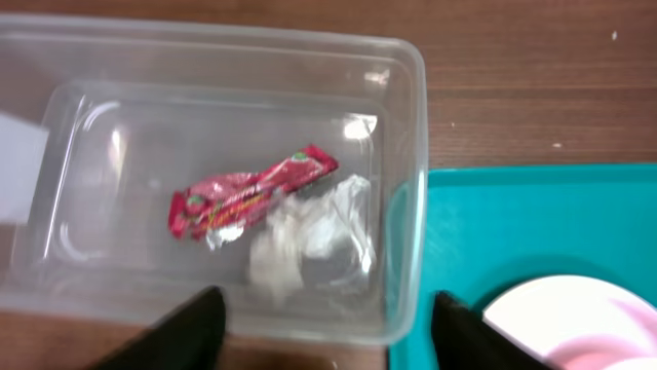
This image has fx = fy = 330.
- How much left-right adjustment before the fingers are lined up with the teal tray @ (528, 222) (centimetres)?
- Lining my fingers up with the teal tray takes a sideways move of 17.5 centimeters right.
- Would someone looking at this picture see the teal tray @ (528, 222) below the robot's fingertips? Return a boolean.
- False.
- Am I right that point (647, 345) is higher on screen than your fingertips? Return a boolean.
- False.
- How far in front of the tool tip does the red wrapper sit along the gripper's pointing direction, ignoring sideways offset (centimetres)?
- Only counting the approach direction, the red wrapper is forward of the fingertip plane by 16.3 centimeters.
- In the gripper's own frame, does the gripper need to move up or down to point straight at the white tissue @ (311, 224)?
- For pointing at the white tissue @ (311, 224), the required vertical shift in the gripper's frame is down.
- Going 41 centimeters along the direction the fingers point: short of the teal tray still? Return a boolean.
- False
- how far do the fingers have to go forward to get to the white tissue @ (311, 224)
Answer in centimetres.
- Along the gripper's pointing direction, the white tissue @ (311, 224) lies ahead of the fingertips by 15.1 centimeters.
